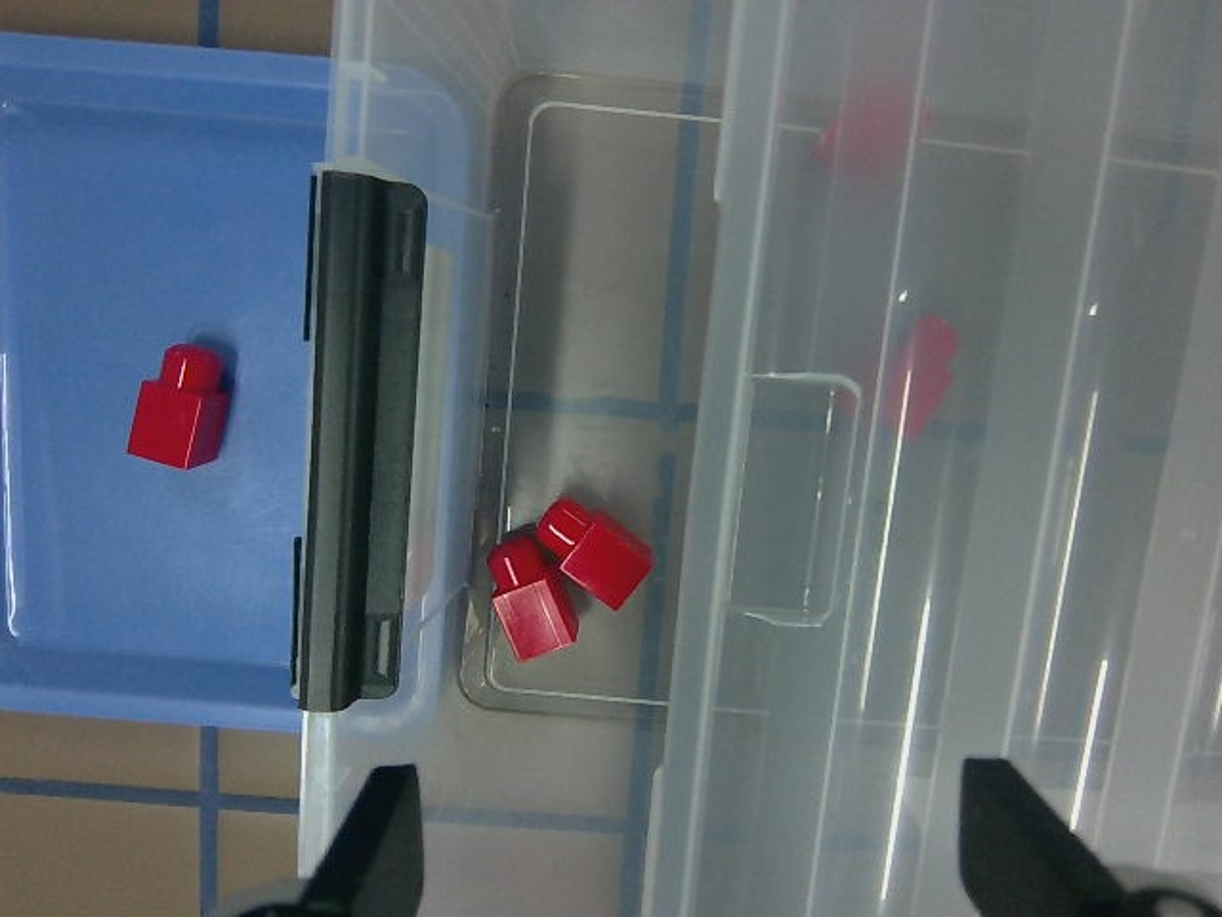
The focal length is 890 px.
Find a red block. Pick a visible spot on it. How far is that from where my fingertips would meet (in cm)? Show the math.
Where the fingertips would meet: at (684, 779), depth ~ 16.0 cm
Red block: at (604, 558), depth ~ 43.3 cm
Forward = object depth - fingertip depth = 43.3 - 16.0 = 27.3 cm
Right of the fingertips ~ -1.8 cm
Down from the fingertips ~ -1.0 cm
Distance = sqrt(forward**2 + right**2 + down**2) = sqrt(27.3**2 + (-1.8)**2 + (-1.0)**2) = 27.4 cm
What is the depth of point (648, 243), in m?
0.45
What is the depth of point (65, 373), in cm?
45.6
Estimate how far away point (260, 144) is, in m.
0.44
